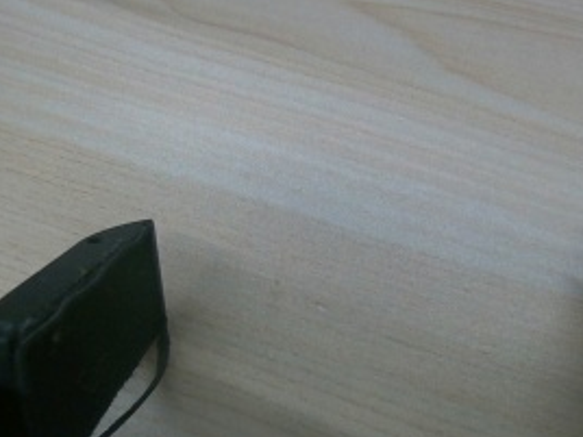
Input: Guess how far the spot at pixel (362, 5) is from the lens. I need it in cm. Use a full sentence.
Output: The distance between the lens and the spot at pixel (362, 5) is 13.8cm.
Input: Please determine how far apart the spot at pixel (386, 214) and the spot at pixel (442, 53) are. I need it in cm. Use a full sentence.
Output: In the real scene, the spot at pixel (386, 214) and the spot at pixel (442, 53) are separated by 5.3cm, point to point.
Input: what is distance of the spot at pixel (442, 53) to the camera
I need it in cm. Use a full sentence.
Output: Along the camera's viewing axis, the spot at pixel (442, 53) is 12.7cm out.
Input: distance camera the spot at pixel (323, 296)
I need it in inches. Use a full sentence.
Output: Seen from the camera, the spot at pixel (323, 296) lies at a depth of 4.0in.
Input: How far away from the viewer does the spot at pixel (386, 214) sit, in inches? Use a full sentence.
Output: The spot at pixel (386, 214) appears at a camera distance of 4.3in.
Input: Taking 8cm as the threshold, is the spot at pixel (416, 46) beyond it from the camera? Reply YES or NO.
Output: YES
